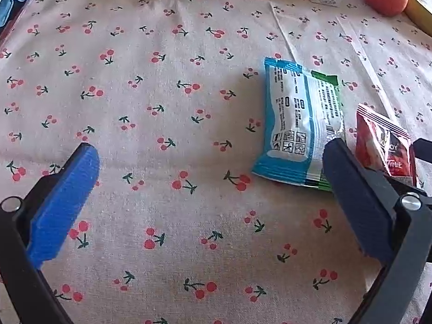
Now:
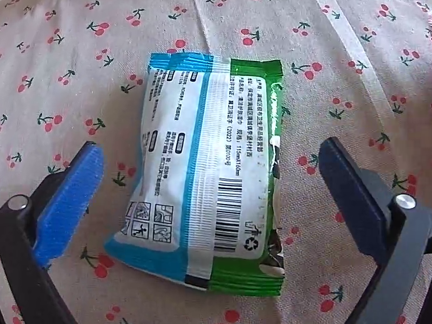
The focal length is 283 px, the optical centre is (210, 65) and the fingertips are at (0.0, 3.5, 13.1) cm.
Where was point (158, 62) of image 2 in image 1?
[270, 63]
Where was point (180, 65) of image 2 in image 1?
[286, 66]
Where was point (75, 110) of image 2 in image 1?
[210, 83]
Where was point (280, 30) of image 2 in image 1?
[334, 60]
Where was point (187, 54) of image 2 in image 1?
[287, 62]
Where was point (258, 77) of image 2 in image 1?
[328, 82]
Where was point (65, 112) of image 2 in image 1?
[201, 82]
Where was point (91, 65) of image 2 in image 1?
[217, 56]
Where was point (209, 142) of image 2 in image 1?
[315, 107]
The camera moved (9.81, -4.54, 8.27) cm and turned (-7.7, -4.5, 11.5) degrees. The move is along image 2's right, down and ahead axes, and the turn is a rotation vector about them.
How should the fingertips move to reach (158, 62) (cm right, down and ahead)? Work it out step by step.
In image 1: (270, 63)
Lens distortion: small
Without the rotation = (270, 63) rotated by (7.7, 4.5, -11.5) degrees = (289, 10)
Parallax in x = 289 - 158 = 131 px
Pixels from centre = 289 - 210 = 79 px
Depth = (focal length · move right - pixels from centre · move ahead) / parallax = (283 · 9.81 - 79 · 8.27) / 131 = (2776.23 - 653.33) / 131 = 2122.9 / 131 = 16.2 cm
Right of the camera = (x - centre x) · depth / focal length = (158 - 210) · 16.2 / 283 = -3.0 cm
Down from the camera = (y - centre y) · depth / focal length = (62 - 65) · 16.2 / 283 = -0.2 cm
From the fingertips = (right, down, depth) - fingertips = (-3.0, -0.2, 16.2) - (0.0, 3.5, 13.1) = (-3.0, -3.7, 3.1) cm
Between the fingers? no
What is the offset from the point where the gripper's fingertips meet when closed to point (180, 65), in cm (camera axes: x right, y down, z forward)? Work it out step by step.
In image 1: (286, 66)
Lens distortion: small
Without the rotation = (286, 66) rotated by (7.7, 4.5, -11.5) degrees = (306, 9)
Parallax in x = 306 - 180 = 126 px
Pixels from centre = 306 - 210 = 96 px
Depth = (focal length · move right - pixels from centre · move ahead) / parallax = (283 · 9.81 - 96 · 8.27) / 126 = (2776.23 - 793.92) / 126 = 1982.31 / 126 = 15.7 cm
Right of the camera = (x - centre x) · depth / focal length = (180 - 210) · 15.7 / 283 = -1.7 cm
Down from the camera = (y - centre y) · depth / focal length = (65 - 65) · 15.7 / 283 = 0.0 cm
From the fingertips = (right, down, depth) - fingertips = (-1.7, 0.0, 15.7) - (0.0, 3.5, 13.1) = (-1.7, -3.5, 2.6) cm
Between the fingers? no
